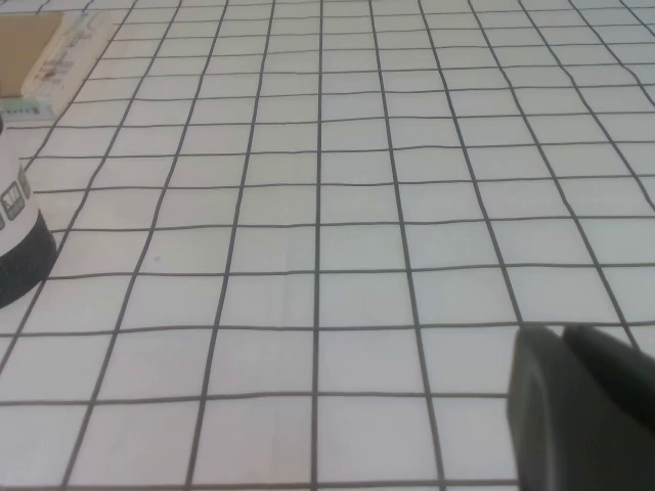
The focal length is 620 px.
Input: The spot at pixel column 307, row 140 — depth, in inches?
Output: 16.6 in
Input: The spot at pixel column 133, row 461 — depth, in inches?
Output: 9.7 in
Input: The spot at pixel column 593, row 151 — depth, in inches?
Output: 15.6 in
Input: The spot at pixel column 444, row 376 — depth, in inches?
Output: 10.6 in
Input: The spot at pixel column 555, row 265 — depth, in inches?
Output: 12.5 in
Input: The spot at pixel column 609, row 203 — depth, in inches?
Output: 14.0 in
